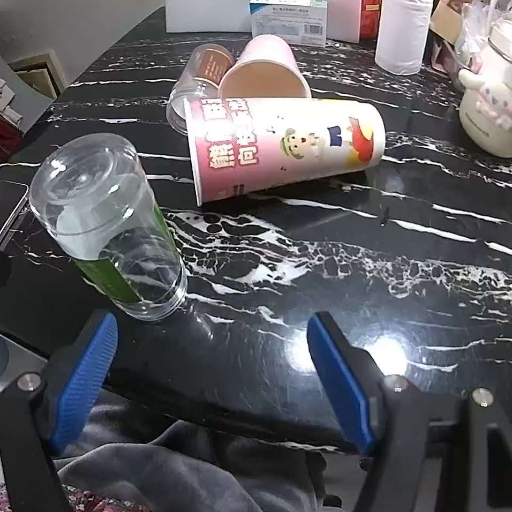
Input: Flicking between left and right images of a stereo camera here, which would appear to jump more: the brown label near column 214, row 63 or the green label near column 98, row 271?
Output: The green label.
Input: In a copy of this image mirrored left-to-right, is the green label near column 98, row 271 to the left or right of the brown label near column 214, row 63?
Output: Right.
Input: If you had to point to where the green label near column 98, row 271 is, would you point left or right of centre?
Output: Left.
